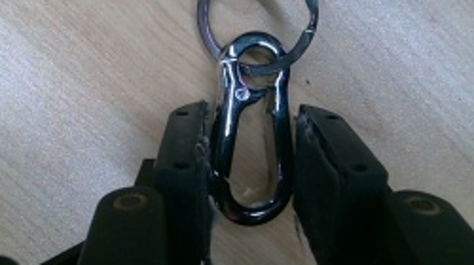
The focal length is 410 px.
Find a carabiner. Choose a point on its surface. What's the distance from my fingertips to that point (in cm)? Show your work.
Where the fingertips would meet: pixel (250, 148), depth ≈ 11.2 cm
Carabiner: pixel (241, 95), depth ≈ 9.2 cm
Forward = object depth - fingertip depth = 9.2 - 11.2 = -2.0 cm
Right of the fingertips ≈ -0.3 cm
Down from the fingertips ≈ -1.3 cm
Total distance = √(forward² + right² + down²) = √((-2.0)² + (-0.3)² + (-1.3)²) = 2.4 cm
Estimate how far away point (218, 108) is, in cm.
9.5
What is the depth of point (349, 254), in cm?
7.3
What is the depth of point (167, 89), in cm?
10.9
